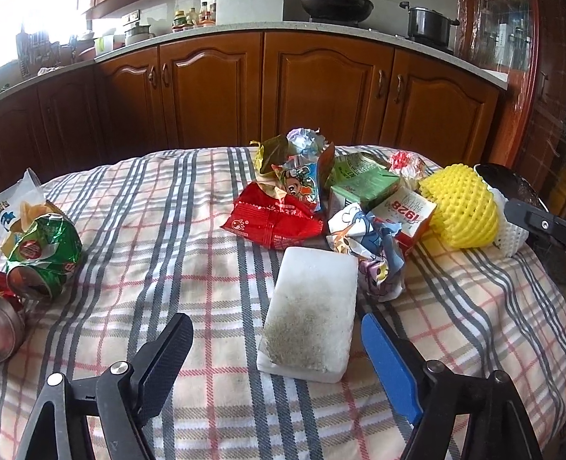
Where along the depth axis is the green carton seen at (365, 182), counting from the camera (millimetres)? Somewhere near 240 mm.
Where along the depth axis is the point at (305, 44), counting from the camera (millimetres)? Somewhere near 715 mm.
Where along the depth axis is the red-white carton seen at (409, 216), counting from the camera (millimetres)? Somewhere near 229 mm.
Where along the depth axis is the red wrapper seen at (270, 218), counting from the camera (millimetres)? Somewhere near 204 mm.
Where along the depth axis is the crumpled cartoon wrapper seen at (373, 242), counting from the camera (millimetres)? Somewhere near 180 mm.
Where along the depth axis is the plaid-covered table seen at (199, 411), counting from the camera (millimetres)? Somewhere near 110 mm.
